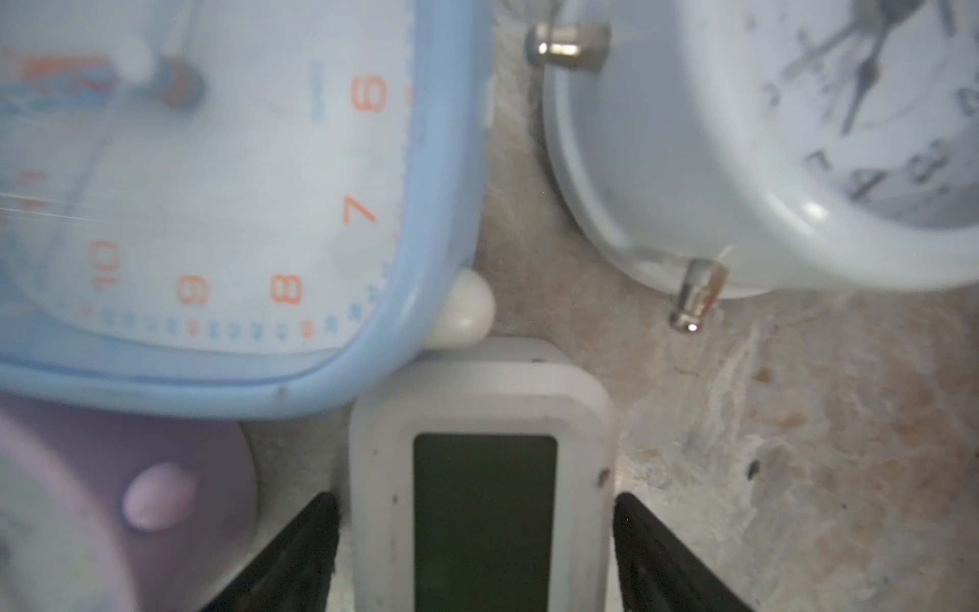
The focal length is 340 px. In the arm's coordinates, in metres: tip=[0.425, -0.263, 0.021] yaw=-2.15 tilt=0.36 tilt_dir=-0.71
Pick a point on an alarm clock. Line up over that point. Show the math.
Alarm clock: pixel (481, 477)
Spot straight below the gripper: (483, 504)
Error right in the image ≈ -0.001 m
Error up in the image ≈ 0.022 m
Image right, in the arm's axes = (cos(yaw), sin(yaw)) = (cos(-2.15), sin(-2.15)) = (-0.547, -0.837)
Image up, in the arm's axes = (-sin(yaw), cos(yaw)) = (0.837, -0.547)
Move = error right × image right + error up × image up = -0.001 × (-0.547, -0.837) + 0.022 × (0.837, -0.547) = (0.019, -0.011) m
Goal = tip + move = (0.425, -0.263) + (0.019, -0.011) = (0.444, -0.274) m
Length of the move = √(0.019² + (-0.011)²) = 0.022 m
Lined up before moving (within 0.02 m)? 0.022 ≥ 0.02, so no
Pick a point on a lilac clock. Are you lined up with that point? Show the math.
Lilac clock: pixel (79, 504)
Spot straight below the gripper: (483, 504)
Error right in the image ≈ -0.070 m
Error up in the image ≈ 0.023 m
Image right, in the arm's axes = (cos(yaw), sin(yaw)) = (cos(-2.15), sin(-2.15)) = (-0.547, -0.837)
Image up, in the arm's axes = (-sin(yaw), cos(yaw)) = (0.837, -0.547)
Move = error right × image right + error up × image up = -0.070 × (-0.547, -0.837) + 0.023 × (0.837, -0.547) = (0.058, 0.046) m
Goal = tip + move = (0.425, -0.263) + (0.058, 0.046) = (0.483, -0.217) m
Length of the move = √(0.058² + 0.046²) = 0.074 m
Lined up (within 0.02 m)? 0.074 ≥ 0.02, so no
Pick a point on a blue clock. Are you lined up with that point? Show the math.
Blue clock: pixel (211, 184)
Spot straight below the gripper: (483, 504)
Error right in the image ≈ -0.044 m
Error up in the image ≈ 0.073 m
Image right, in the arm's axes = (cos(yaw), sin(yaw)) = (cos(-2.15), sin(-2.15)) = (-0.547, -0.837)
Image up, in the arm's axes = (-sin(yaw), cos(yaw)) = (0.837, -0.547)
Move = error right × image right + error up × image up = -0.044 × (-0.547, -0.837) + 0.073 × (0.837, -0.547) = (0.085, -0.003) m
Goal = tip + move = (0.425, -0.263) + (0.085, -0.003) = (0.510, -0.266) m
Length of the move = √(0.085² + (-0.003)²) = 0.085 m
Lined up (within 0.02 m)? 0.085 ≥ 0.02, so no
